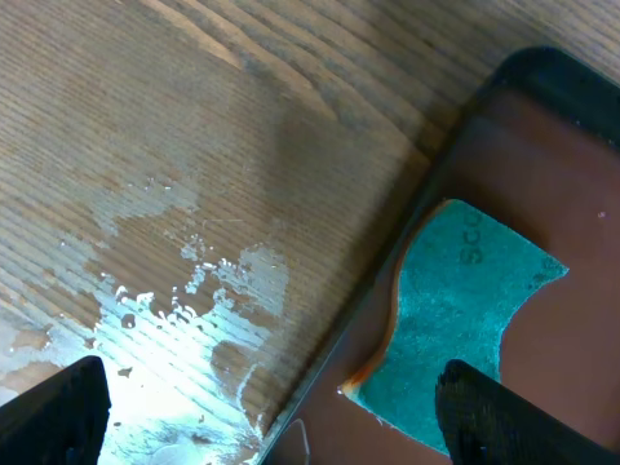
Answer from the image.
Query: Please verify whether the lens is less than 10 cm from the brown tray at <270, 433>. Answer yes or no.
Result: no
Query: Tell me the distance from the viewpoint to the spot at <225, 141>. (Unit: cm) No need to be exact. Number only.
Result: 23
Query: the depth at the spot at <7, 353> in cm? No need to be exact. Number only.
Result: 22
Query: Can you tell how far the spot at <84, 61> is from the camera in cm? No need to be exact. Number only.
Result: 22
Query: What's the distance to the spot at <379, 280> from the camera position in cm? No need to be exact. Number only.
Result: 24
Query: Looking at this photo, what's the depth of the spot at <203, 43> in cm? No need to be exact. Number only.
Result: 23
